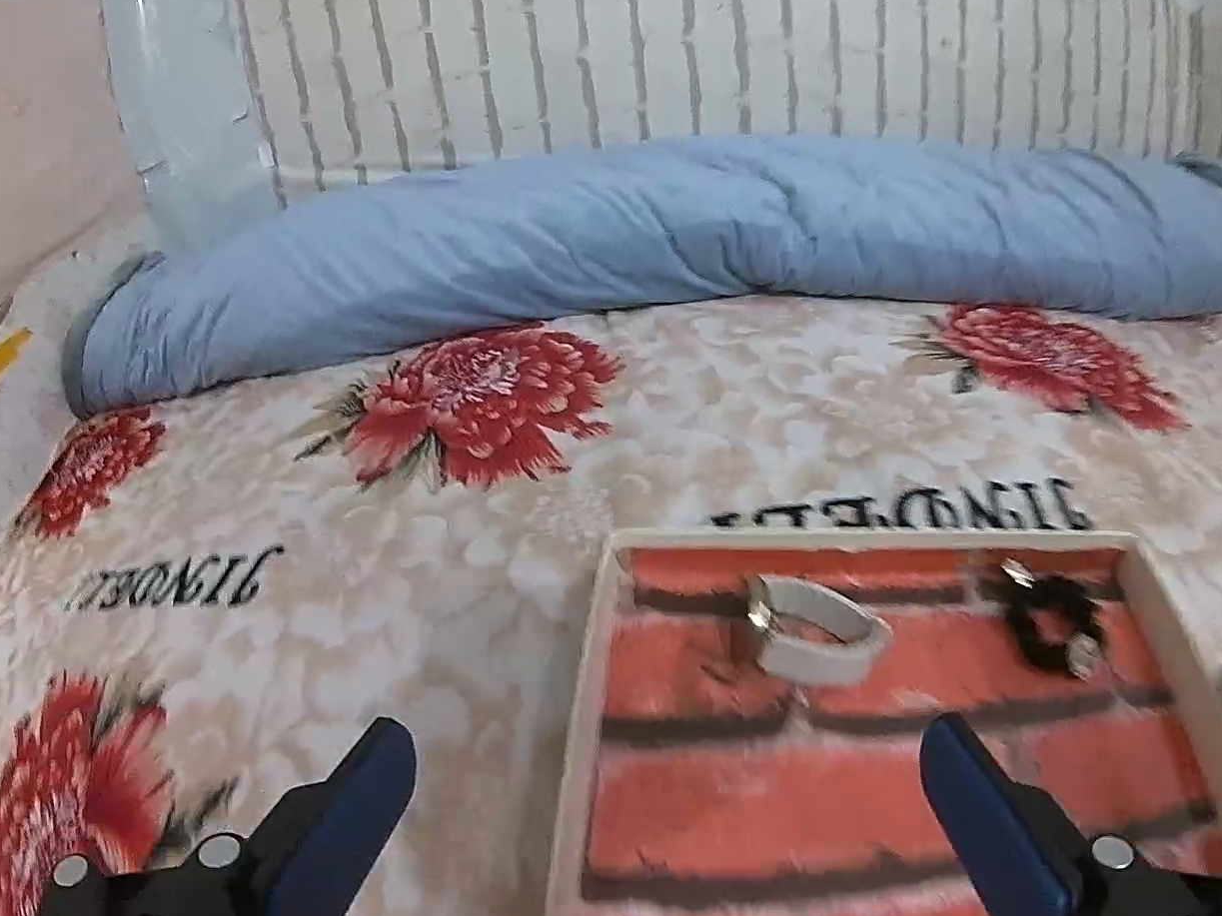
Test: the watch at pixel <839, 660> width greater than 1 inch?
yes
